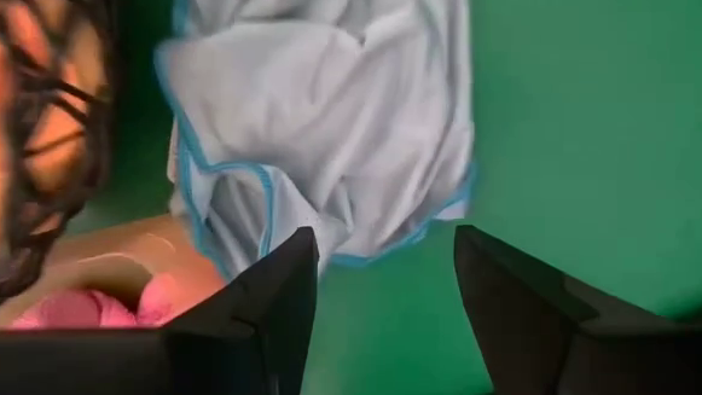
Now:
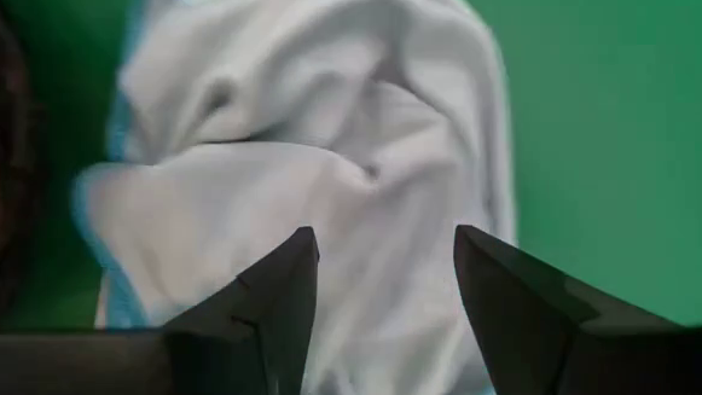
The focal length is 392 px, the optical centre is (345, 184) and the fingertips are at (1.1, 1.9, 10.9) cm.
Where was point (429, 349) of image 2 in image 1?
[401, 183]
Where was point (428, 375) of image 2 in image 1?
[399, 203]
